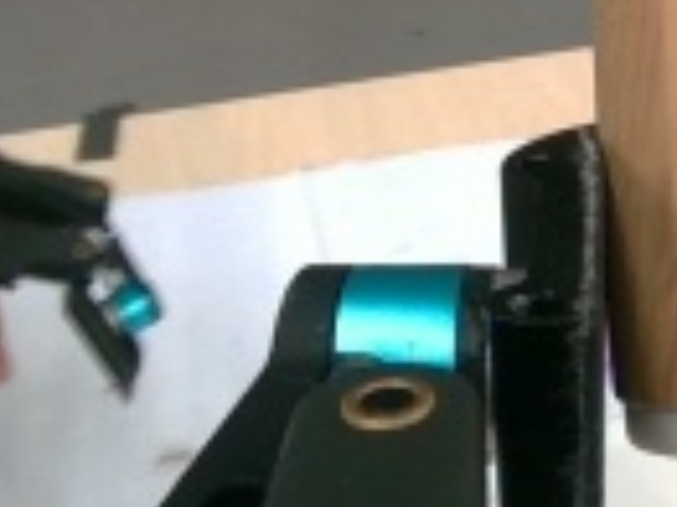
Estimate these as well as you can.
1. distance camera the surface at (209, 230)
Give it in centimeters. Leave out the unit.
60.6
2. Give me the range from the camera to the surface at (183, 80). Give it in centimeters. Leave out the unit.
183.0
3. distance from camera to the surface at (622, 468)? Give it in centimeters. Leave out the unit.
45.6
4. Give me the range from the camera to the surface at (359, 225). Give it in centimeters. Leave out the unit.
59.5
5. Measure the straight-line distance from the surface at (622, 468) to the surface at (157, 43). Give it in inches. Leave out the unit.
61.6
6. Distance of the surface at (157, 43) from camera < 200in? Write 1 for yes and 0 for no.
1
